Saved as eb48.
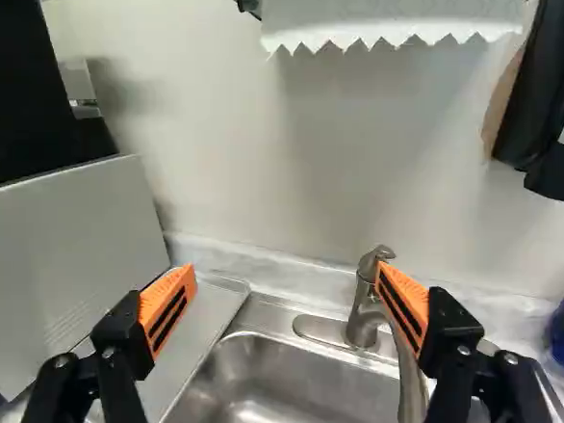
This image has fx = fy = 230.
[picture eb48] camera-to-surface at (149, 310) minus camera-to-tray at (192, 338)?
about -0.319 meters
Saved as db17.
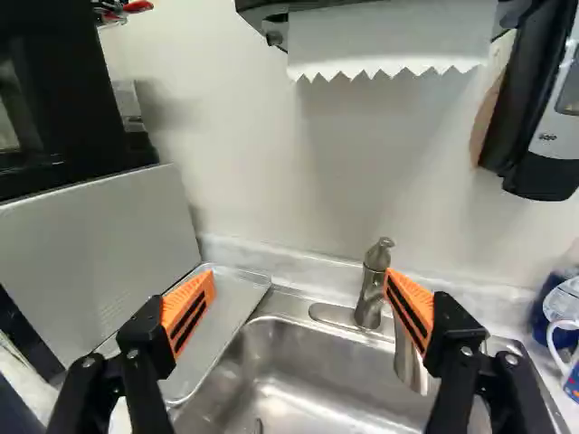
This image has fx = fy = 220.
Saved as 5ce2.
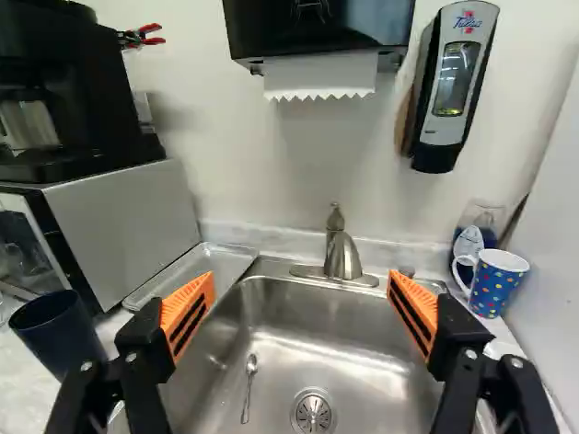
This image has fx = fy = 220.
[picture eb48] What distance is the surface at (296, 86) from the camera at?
about 0.389 meters
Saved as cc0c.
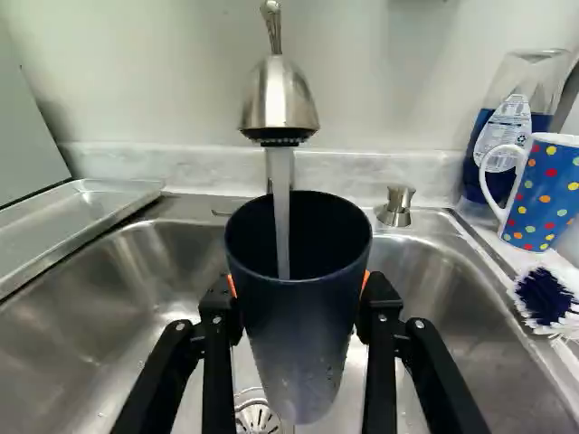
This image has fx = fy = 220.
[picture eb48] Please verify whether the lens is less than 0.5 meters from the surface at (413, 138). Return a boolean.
true
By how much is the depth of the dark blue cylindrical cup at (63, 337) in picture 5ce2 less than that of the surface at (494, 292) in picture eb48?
0.083 meters
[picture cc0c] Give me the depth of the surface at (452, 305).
about 0.285 meters
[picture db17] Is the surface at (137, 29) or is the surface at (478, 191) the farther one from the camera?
the surface at (137, 29)
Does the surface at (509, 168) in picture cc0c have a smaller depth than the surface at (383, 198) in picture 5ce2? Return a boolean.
true
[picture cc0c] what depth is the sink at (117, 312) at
about 0.354 meters
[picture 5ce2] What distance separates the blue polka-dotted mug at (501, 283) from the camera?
about 0.427 meters
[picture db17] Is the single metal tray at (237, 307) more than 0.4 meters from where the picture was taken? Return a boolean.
true
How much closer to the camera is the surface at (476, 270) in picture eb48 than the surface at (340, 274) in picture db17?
0.131 meters
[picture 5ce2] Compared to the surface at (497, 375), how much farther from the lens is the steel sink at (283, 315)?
about 0.573 meters
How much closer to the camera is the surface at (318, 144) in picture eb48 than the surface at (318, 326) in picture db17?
0.064 meters
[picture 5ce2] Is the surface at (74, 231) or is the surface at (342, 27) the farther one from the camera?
the surface at (74, 231)
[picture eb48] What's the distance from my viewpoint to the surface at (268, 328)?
about 0.467 meters
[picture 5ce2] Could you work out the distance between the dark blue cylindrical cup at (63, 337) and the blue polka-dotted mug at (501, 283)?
about 0.796 meters
